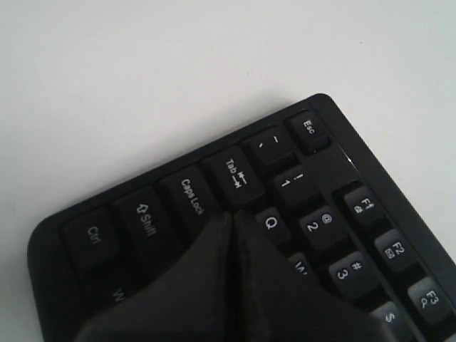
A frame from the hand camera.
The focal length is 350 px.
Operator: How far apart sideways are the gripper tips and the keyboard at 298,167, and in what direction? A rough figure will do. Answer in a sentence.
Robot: Seen from the wrist camera, the keyboard at 298,167 is offset from the fingertips by 3cm to the right.
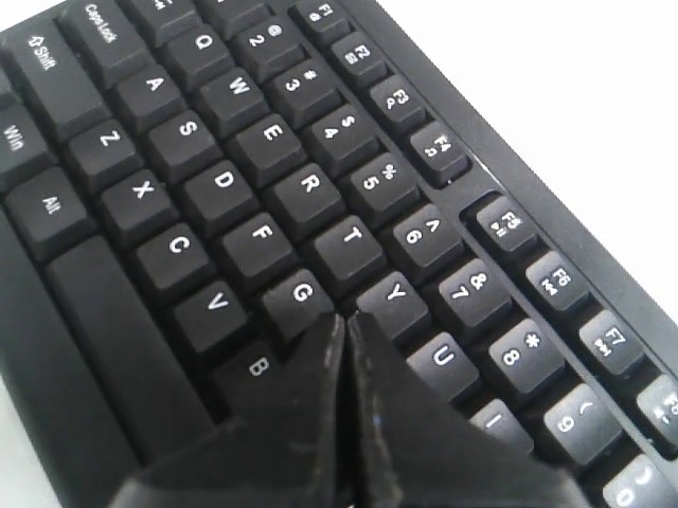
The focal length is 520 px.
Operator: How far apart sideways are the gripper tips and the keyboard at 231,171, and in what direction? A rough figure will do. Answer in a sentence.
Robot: Seen from the wrist camera, the keyboard at 231,171 is offset from the fingertips by 3cm to the left.
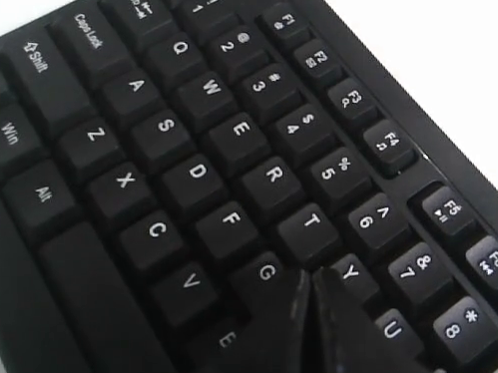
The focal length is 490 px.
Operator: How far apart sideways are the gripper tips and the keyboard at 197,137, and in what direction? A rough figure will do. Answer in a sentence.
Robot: Seen from the wrist camera, the keyboard at 197,137 is offset from the fingertips by 3cm to the left.
